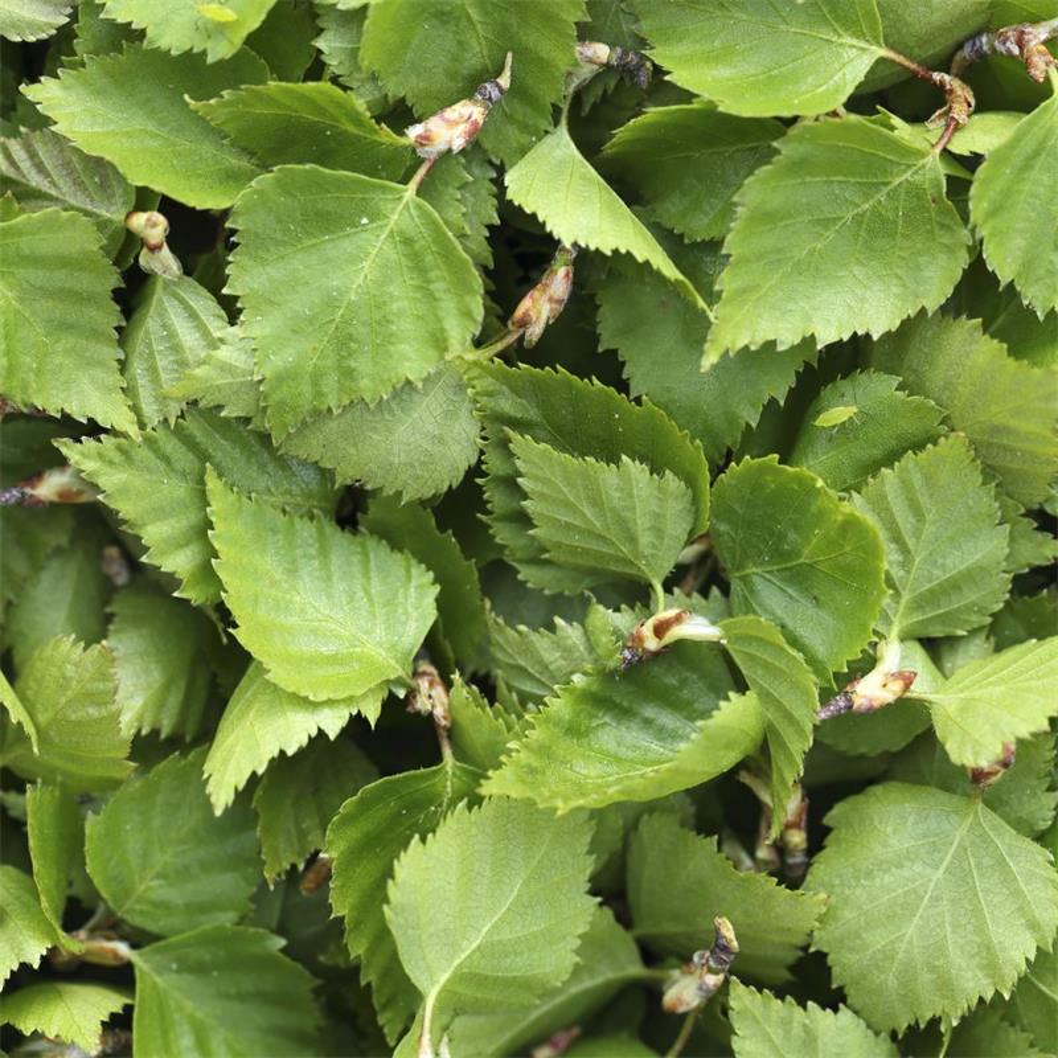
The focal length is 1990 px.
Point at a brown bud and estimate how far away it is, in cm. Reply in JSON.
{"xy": [459, 119], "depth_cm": 25.2}
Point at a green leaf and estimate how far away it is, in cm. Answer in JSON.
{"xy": [632, 733], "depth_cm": 26.1}
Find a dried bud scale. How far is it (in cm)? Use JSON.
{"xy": [667, 634], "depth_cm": 25.7}
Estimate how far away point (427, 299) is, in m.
0.26
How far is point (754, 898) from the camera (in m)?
0.27
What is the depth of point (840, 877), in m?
0.27
